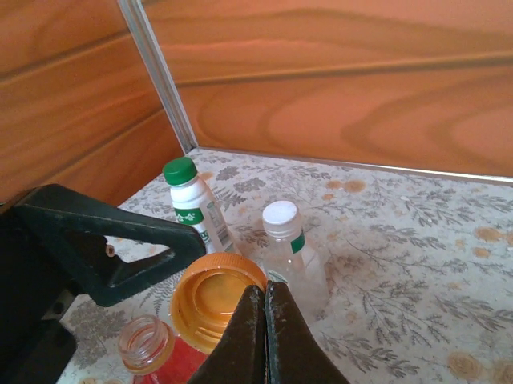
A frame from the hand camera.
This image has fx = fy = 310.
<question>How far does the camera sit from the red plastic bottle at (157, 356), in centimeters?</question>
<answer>Roughly 18.9 centimeters from the viewpoint.</answer>
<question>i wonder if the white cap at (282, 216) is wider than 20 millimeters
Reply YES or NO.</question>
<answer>YES</answer>
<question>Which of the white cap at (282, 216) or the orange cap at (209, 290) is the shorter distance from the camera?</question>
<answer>The orange cap sits closer.</answer>
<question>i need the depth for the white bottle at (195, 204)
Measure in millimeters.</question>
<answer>It's 393 millimeters away.</answer>
